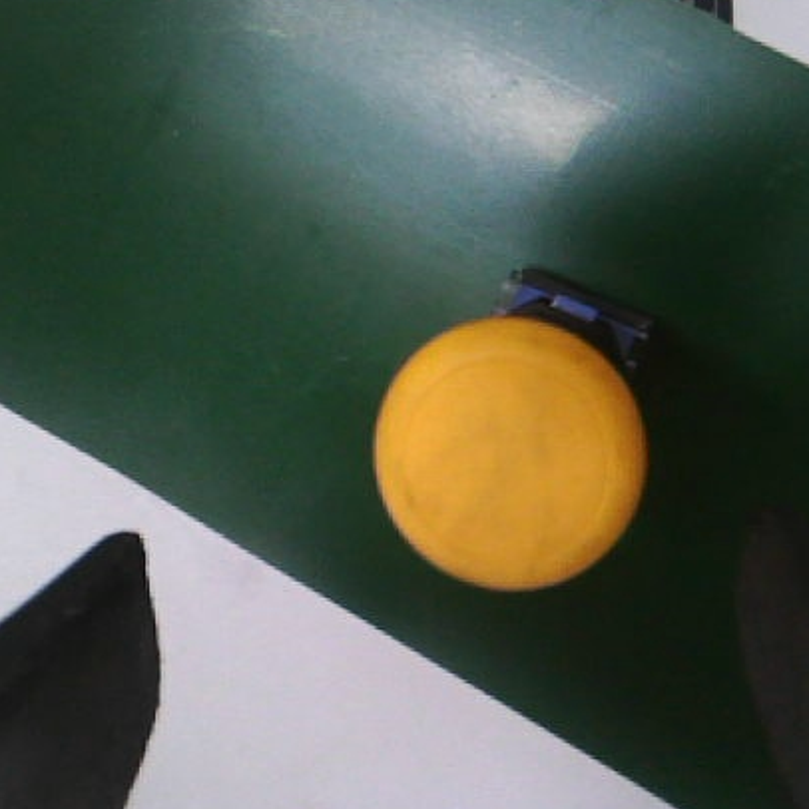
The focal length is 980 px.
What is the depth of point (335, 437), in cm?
21.9
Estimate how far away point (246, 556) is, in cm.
30.6
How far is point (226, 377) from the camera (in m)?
0.22
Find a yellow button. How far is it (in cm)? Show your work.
Pixel: (511, 437)
Opposite edges: (510, 317), (510, 588)
Apparent span = 588 - 317 = 271 px
Real span ≈ 3.5 cm
Distance from the camera = focal length × real span / apparent span = 980 × 3.5 / 271 = 12.7 cm
